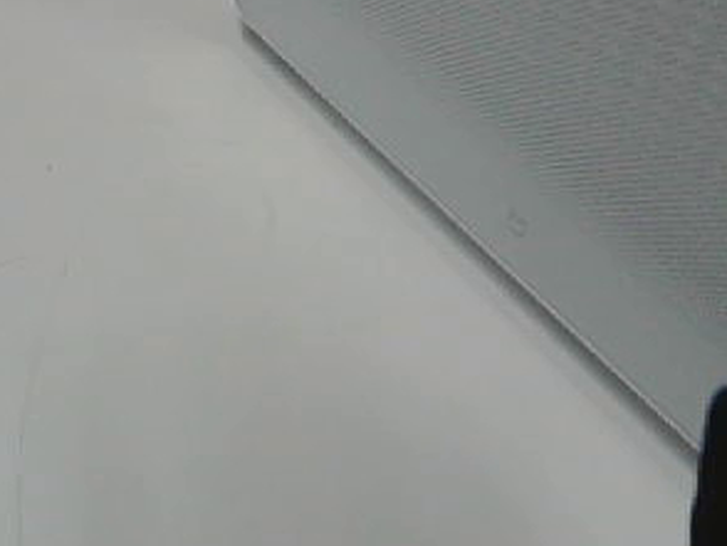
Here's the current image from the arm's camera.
Who's closer to the camera, the microwave at (x=619, y=55) or the spot at pixel (x=330, y=189)?

microwave at (x=619, y=55)

what depth is the spot at pixel (x=612, y=441) at
Answer in m. Number only.

0.425

Tell which is farther away: the spot at pixel (x=223, y=339) or the spot at pixel (x=186, y=55).

spot at pixel (x=186, y=55)

How far from the microwave at (x=619, y=55) is the spot at pixel (x=335, y=43)? Answer in m. Number only.

0.151

From this vantage point, how far off is the spot at pixel (x=241, y=394)? Answer in m. Number only.

0.425

please estimate depth for the spot at pixel (x=320, y=245)
Answer in m. Number only.

0.469

